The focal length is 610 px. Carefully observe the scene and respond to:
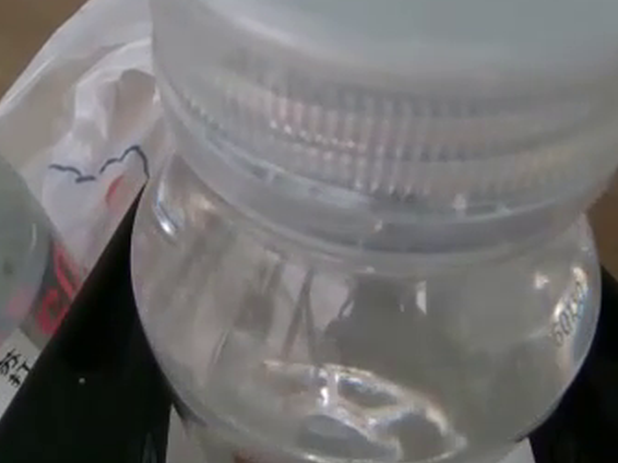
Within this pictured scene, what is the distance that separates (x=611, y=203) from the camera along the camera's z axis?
0.30m

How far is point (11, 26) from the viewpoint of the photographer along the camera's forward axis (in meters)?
0.36

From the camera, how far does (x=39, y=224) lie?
124 mm

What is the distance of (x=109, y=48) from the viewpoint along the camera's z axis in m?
0.22

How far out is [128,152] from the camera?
23.7cm

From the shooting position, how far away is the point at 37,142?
8.96 inches

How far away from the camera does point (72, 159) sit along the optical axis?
0.23 meters

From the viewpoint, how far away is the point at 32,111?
224 millimetres

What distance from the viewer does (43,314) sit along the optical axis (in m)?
0.12
